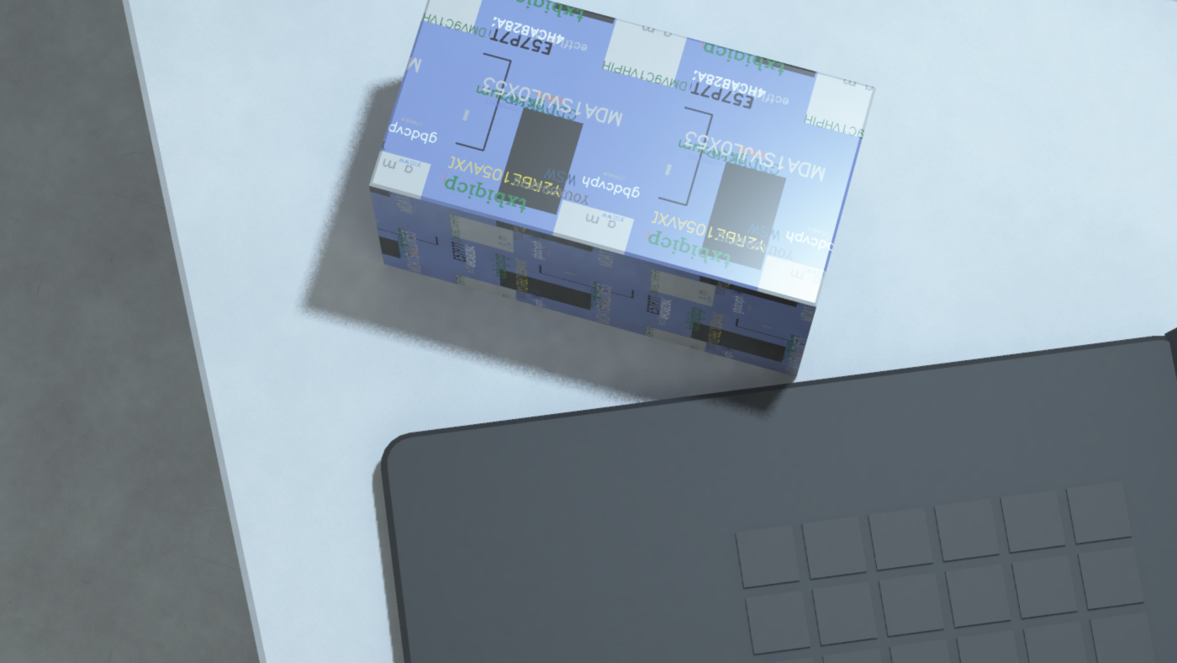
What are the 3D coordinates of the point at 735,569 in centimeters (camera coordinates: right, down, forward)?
(4.1, 6.7, 87.5)

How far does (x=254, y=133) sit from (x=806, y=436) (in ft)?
0.616

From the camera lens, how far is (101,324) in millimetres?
1613

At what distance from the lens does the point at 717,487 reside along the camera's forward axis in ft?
2.891

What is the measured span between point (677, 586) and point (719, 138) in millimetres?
128

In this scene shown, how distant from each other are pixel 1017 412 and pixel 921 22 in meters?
0.127

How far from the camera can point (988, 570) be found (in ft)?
2.868

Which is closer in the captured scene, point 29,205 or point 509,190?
point 509,190

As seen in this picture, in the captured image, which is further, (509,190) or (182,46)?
(182,46)

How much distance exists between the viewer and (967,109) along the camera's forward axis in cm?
92.5

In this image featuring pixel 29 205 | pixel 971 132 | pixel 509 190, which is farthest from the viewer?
pixel 29 205

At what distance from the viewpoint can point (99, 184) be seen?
1634 millimetres

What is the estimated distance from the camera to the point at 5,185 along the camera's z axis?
1633mm

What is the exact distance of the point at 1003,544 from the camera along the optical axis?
87.7 centimetres

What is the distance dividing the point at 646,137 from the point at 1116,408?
0.161 meters

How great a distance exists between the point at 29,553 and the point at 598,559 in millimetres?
763

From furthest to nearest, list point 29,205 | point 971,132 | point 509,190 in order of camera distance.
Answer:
point 29,205, point 971,132, point 509,190

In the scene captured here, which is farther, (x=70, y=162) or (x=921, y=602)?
(x=70, y=162)

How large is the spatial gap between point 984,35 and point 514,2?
0.160m

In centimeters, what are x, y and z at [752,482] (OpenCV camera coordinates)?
(4.6, 4.3, 88.2)

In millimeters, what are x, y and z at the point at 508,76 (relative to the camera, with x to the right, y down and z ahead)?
(-22, -70, 847)

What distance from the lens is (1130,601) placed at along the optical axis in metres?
0.872

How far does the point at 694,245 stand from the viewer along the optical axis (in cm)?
83.5
